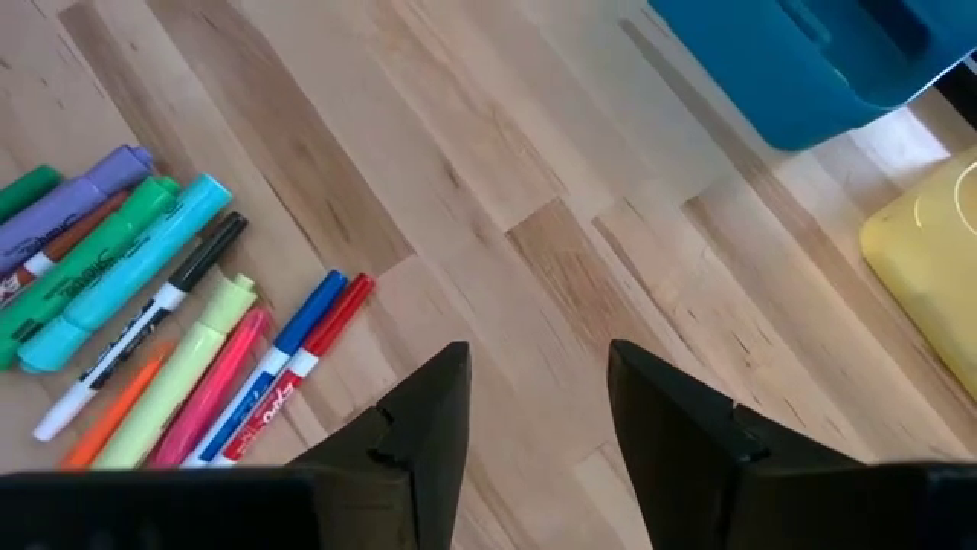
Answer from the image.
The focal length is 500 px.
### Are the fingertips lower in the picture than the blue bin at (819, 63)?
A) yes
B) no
A

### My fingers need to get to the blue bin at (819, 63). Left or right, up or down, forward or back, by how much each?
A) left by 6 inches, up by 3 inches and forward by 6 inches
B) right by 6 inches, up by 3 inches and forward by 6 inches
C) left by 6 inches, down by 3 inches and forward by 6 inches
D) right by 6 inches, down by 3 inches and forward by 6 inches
B

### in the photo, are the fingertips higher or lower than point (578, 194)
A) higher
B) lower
B

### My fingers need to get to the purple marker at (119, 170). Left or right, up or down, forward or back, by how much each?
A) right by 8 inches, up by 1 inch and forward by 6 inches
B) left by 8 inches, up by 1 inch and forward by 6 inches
B

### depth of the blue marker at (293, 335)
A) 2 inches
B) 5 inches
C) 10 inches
C

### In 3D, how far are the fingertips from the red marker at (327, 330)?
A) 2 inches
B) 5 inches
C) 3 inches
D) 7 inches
D

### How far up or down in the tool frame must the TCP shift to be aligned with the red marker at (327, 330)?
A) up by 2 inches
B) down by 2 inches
B

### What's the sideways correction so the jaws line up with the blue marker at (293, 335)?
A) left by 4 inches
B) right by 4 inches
A

